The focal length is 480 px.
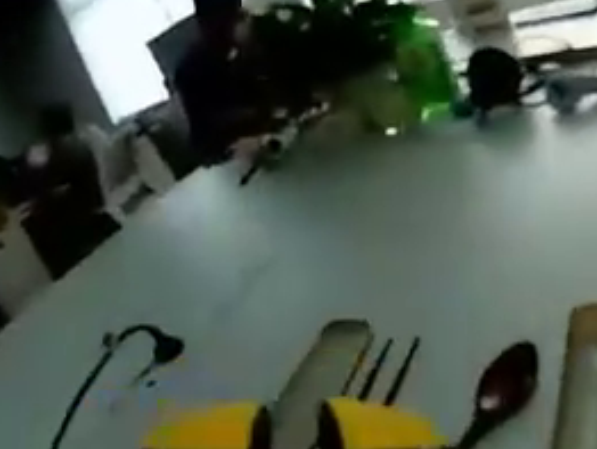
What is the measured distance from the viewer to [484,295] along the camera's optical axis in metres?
0.404

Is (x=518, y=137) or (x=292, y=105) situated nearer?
(x=518, y=137)

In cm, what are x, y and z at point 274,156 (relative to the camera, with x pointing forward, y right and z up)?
(114.4, -5.8, 16.5)

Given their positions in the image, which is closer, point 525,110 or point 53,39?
point 525,110

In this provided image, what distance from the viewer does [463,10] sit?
1.473m

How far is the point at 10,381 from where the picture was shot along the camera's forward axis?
24.99 inches

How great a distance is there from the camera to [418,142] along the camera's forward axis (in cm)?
82.7

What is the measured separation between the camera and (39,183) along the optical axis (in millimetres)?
2973

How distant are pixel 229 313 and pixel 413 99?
1.882 ft

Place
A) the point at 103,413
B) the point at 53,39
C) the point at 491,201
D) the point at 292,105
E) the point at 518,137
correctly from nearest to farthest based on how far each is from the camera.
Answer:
the point at 103,413, the point at 491,201, the point at 518,137, the point at 292,105, the point at 53,39

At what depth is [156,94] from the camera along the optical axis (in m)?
3.819

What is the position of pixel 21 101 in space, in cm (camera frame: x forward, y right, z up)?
(470.4, -320.2, 137.5)

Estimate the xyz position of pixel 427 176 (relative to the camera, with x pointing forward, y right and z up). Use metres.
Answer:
(0.682, 0.190, 0.069)

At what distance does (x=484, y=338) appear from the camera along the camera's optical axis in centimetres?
35.8

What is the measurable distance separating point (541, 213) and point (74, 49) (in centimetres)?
466.0

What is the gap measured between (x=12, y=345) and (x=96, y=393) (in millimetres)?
390

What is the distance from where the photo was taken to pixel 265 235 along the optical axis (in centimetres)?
74.7

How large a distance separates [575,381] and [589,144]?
39.4 centimetres

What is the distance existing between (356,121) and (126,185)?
7.445ft

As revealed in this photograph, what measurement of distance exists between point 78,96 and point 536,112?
470.6cm

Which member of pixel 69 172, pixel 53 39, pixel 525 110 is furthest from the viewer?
pixel 53 39

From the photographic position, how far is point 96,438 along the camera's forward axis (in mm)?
435

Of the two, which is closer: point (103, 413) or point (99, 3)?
point (103, 413)
